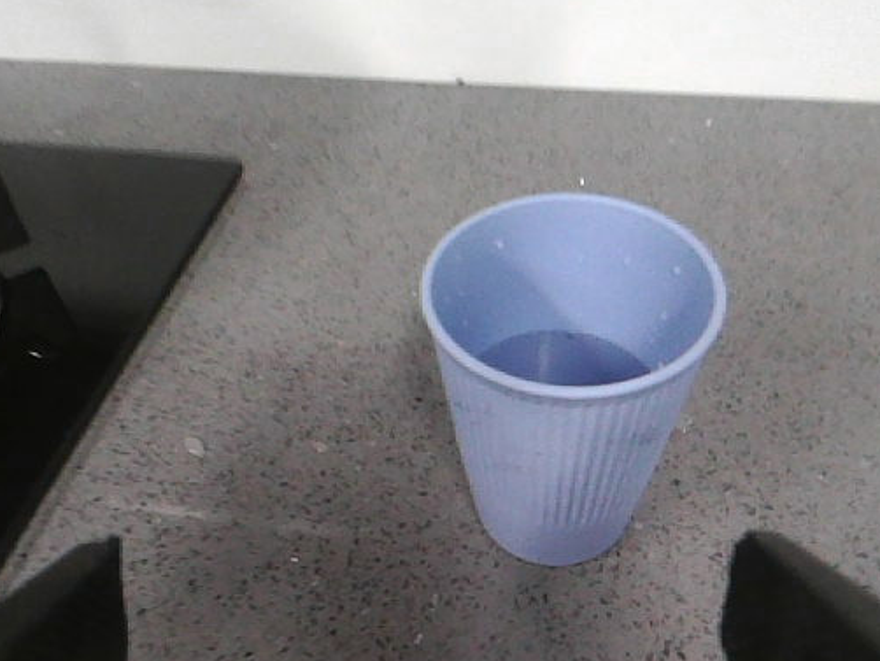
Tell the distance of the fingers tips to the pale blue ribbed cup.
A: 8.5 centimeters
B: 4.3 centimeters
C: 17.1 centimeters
C
